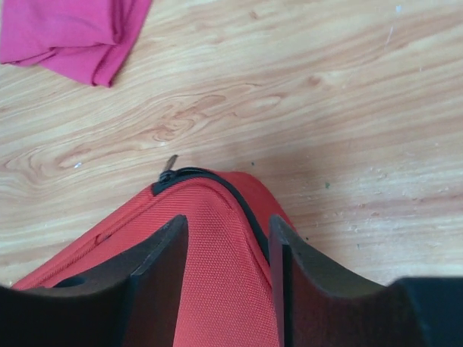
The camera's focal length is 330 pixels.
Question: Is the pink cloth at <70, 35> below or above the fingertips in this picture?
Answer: above

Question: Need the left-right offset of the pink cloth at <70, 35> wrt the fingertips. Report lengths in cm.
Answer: left 16.5 cm

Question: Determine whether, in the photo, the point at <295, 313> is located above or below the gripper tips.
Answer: below

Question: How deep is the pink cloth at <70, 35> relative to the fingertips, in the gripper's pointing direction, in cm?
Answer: 23.6 cm

